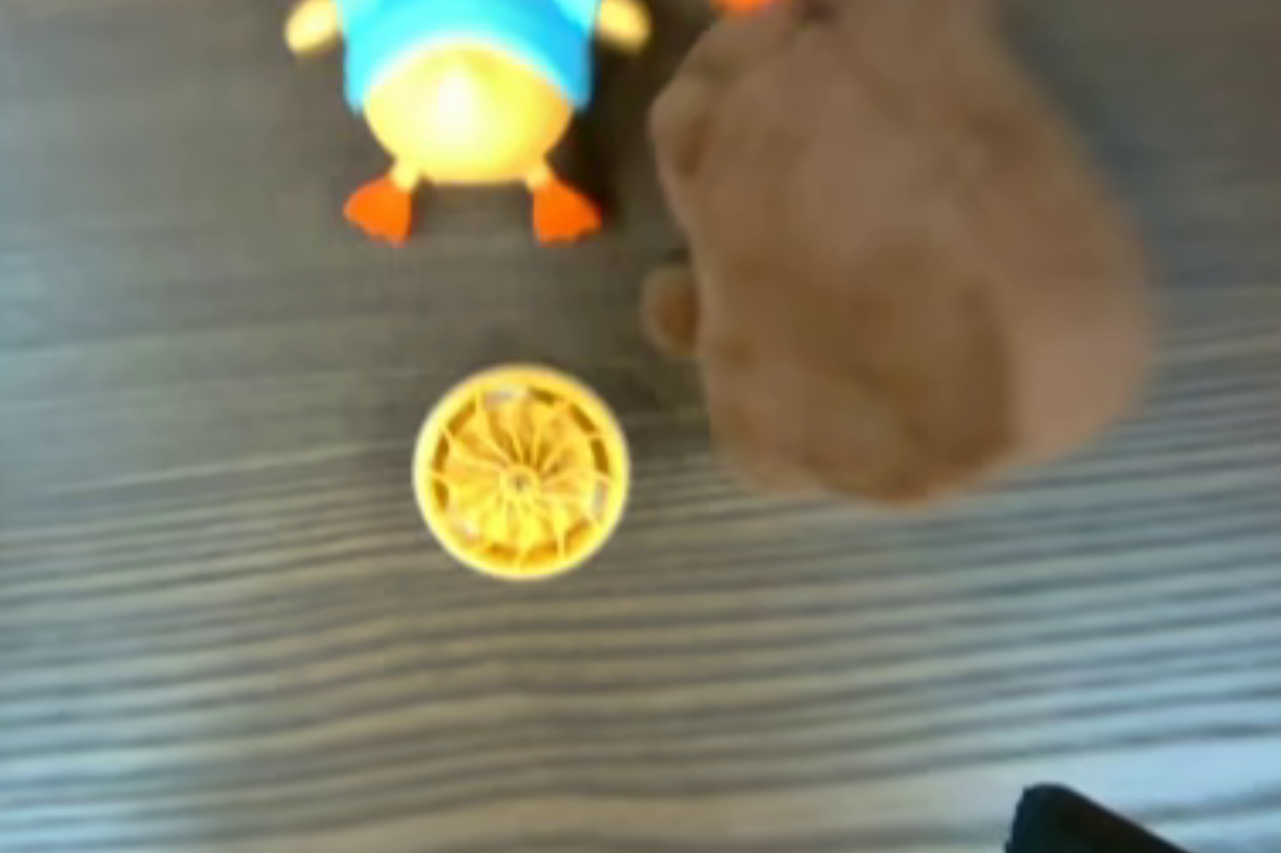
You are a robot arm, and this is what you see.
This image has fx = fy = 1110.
* **the small yellow disc at x=518, y=440 est. width (meters):** 0.05
* **the brown plush at x=905, y=307 width estimate (meters):** 0.08
* **distant one of the small yellow disc at x=518, y=440, the brown plush at x=905, y=307:** small yellow disc
